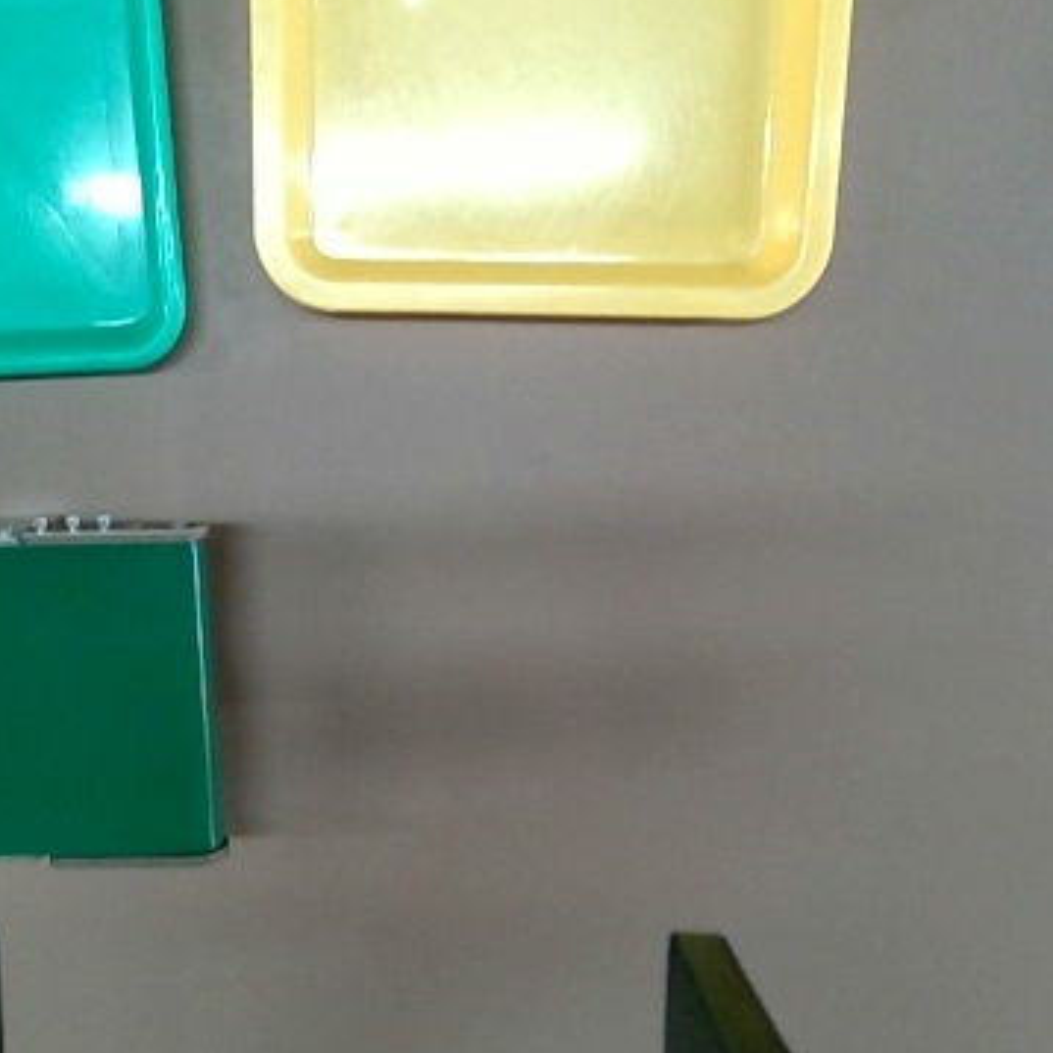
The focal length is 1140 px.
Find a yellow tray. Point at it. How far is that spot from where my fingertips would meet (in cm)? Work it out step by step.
Where the fingertips would meet: pixel (344, 960), depth ≈ 16.4 cm
Yellow tray: pixel (551, 57), depth ≈ 52.5 cm
Ahead = object depth - fingertip depth = 52.5 - 16.4 = 36.1 cm
Right of the fingertips ≈ 7.2 cm
Down from the fingertips ≈ -28.6 cm
Total distance = sqrt(ahead^2 + right^2 + down^2) = sqrt(36.1^2 + 7.2^2 + (-28.6)^2) = 46.6 cm
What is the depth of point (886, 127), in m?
0.529
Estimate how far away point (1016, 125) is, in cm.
52.8
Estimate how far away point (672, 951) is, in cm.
14.9
